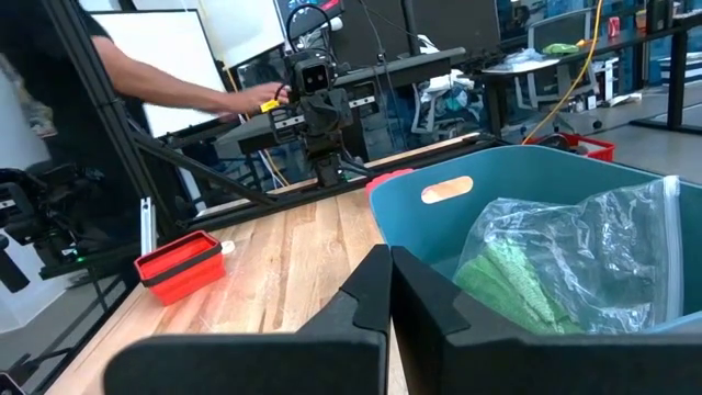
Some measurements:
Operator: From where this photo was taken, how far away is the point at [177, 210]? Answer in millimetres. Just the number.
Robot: 789
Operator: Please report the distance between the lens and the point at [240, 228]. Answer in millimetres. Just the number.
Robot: 729
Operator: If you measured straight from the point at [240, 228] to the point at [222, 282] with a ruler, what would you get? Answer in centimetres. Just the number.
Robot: 21.3
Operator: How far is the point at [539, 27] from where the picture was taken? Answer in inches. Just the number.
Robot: 112.7
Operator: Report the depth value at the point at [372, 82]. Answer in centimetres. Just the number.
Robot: 59.6
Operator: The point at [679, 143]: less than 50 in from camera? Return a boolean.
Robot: false
